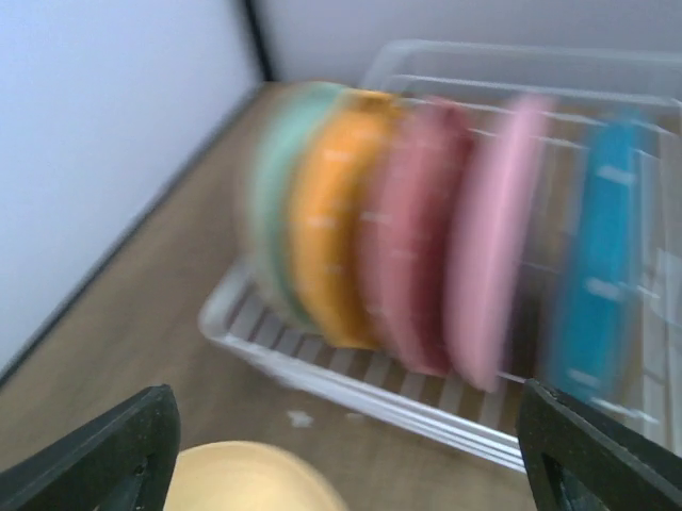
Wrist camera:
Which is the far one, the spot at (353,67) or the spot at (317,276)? The spot at (353,67).
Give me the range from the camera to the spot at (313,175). 256 mm.
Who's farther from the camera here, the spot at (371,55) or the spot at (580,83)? The spot at (371,55).
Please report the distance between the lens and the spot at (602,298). 195 mm.
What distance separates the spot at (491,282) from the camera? 209 mm.
